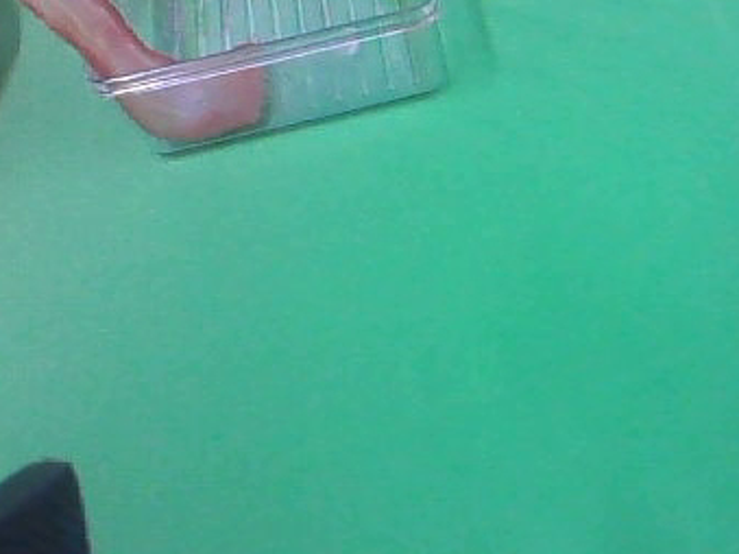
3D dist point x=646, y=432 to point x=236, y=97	20 cm.
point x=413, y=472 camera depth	35 cm.
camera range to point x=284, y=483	36 cm.
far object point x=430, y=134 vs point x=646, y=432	Point x=430, y=134.
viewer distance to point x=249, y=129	44 cm.
